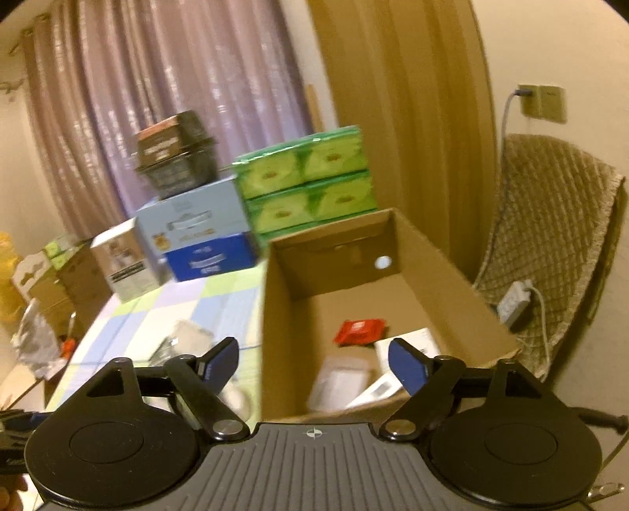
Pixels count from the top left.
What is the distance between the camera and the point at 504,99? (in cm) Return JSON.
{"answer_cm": 58.1}
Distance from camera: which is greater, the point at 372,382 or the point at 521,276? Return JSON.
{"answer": "point at 521,276"}
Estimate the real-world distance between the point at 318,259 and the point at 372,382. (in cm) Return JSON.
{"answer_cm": 21.5}
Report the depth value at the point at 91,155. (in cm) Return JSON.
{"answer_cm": 122.3}
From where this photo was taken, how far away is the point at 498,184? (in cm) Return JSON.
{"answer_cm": 67.7}
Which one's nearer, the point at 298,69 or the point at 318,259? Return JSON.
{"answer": "point at 318,259"}
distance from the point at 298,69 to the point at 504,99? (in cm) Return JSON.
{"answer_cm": 96.1}
